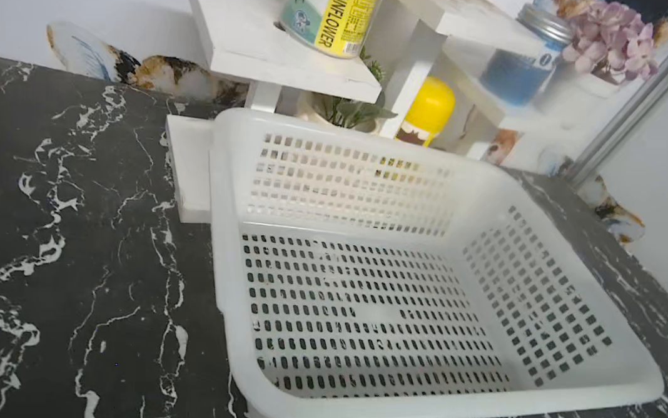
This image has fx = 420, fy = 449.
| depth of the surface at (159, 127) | 48 centimeters |
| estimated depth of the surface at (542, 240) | 44 centimeters |
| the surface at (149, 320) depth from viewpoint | 31 centimeters |
